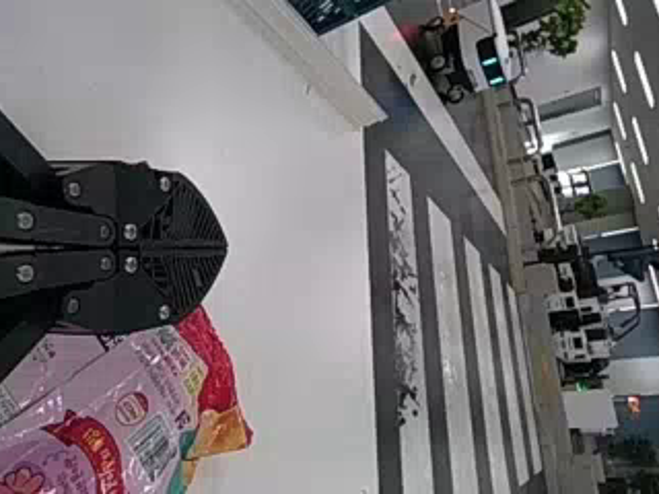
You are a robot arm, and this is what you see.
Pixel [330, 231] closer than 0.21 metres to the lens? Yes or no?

no

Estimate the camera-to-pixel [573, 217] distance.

13.38 metres

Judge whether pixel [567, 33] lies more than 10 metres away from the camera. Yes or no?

no

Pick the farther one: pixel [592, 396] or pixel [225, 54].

pixel [592, 396]

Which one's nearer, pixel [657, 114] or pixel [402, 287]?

pixel [402, 287]

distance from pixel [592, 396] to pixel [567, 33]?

6.11 metres

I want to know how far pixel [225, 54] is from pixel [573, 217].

15.09 metres

